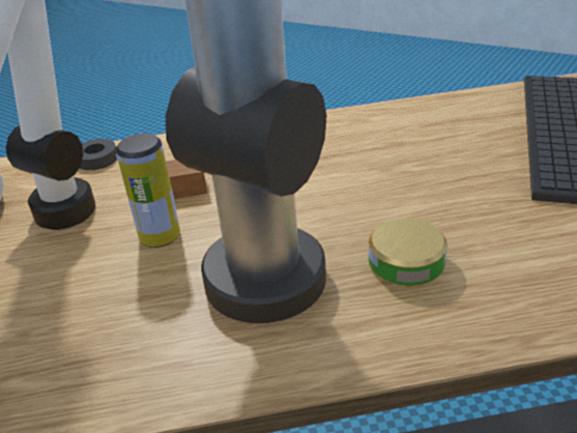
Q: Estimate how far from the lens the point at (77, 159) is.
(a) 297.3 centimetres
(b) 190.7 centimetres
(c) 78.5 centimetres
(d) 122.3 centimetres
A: (c)
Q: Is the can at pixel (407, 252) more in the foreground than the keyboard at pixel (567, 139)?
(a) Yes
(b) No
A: (a)
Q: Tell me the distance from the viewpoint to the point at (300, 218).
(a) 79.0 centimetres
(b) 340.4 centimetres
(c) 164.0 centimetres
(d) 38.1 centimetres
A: (a)
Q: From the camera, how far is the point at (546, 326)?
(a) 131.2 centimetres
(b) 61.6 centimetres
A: (b)
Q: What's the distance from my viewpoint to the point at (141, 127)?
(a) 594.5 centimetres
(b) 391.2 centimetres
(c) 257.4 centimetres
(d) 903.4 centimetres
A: (c)
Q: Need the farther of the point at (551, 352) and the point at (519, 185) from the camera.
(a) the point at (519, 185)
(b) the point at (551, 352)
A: (a)
